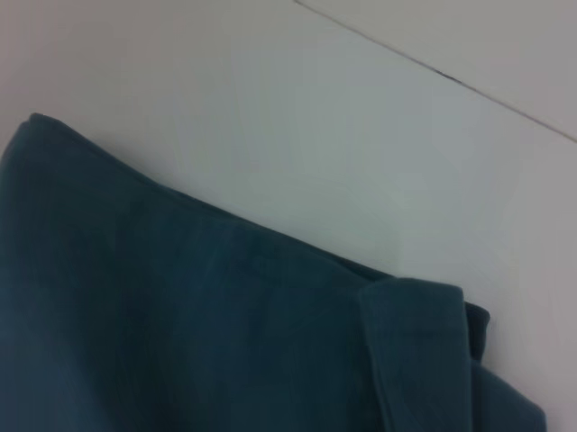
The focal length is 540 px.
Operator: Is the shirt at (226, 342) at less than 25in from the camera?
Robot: yes
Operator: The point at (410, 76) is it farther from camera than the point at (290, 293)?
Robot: yes
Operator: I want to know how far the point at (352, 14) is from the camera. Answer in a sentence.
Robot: From the viewpoint of this photo, the point at (352, 14) is 14.2in away.
